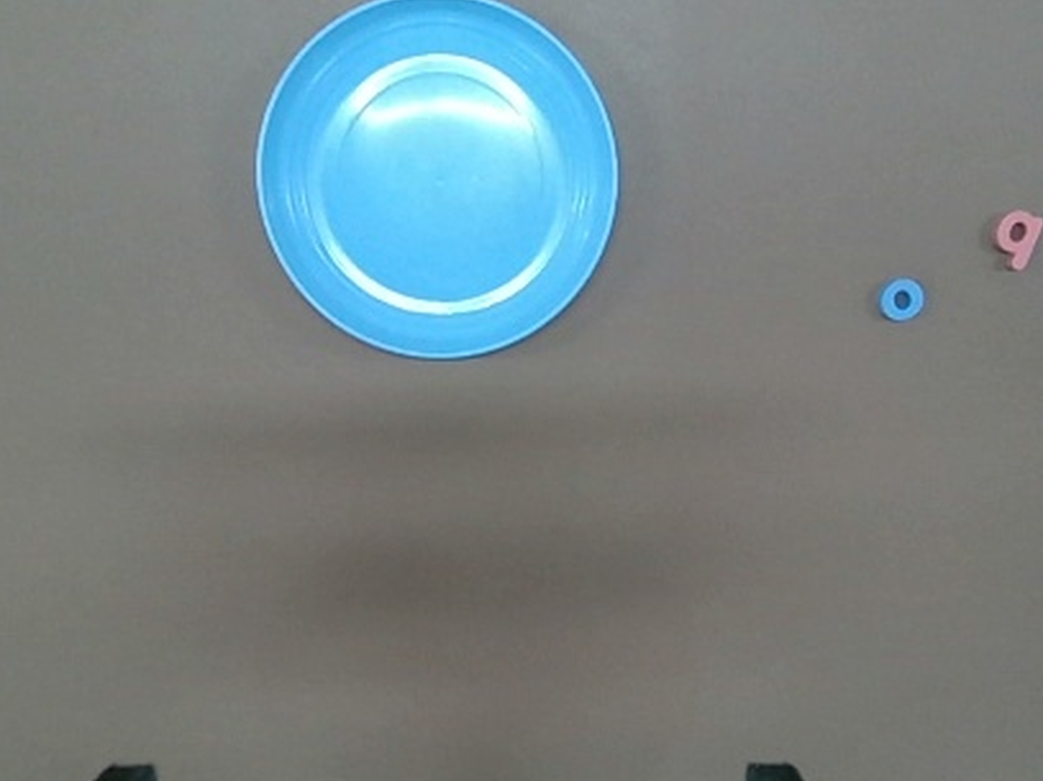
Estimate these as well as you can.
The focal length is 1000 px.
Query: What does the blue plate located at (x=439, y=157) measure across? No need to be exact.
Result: For the blue plate located at (x=439, y=157), the width is 198 mm.
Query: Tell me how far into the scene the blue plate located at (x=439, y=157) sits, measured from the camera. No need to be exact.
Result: The estimated depth of the blue plate located at (x=439, y=157) from the camera is 558 mm.
